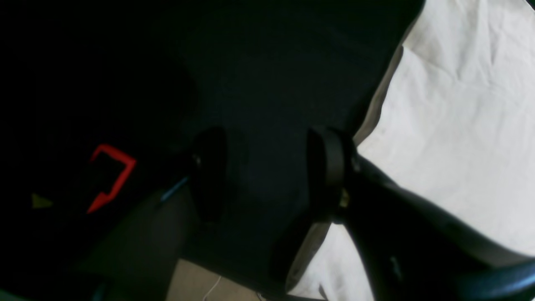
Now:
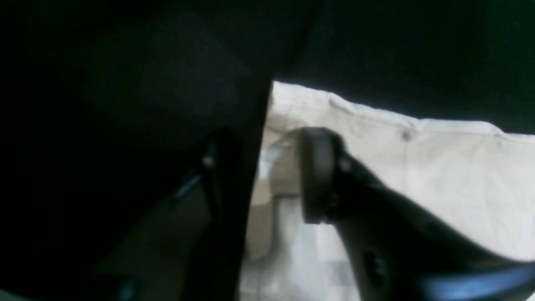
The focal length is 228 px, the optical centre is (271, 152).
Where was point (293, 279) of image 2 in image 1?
[441, 45]
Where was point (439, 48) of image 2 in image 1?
out of view
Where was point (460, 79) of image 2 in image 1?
out of view
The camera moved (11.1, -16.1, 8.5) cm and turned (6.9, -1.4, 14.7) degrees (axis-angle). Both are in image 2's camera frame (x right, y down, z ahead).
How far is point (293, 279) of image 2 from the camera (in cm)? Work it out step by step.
In image 1: (441, 45)
Lens distortion: small
Without the rotation = (441, 45) rotated by (-6.9, 1.4, -14.7) degrees = (411, 37)
Parallax in y = 37 - 279 = -242 px
Pixels from centre = 37 - 152 = -115 px
Depth = (focal length * move down - pixels from centre * move ahead) / parallax = (228 * (-16.1) - (-115) * 8.5) / (-242) = (-3670.8 - (-977.5)) / (-242) = -2693.3 / (-242) = 11.1 cm
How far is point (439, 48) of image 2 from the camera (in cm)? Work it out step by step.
In image 1: out of view, so can't triangulate
Depth ≈ 12.4 cm
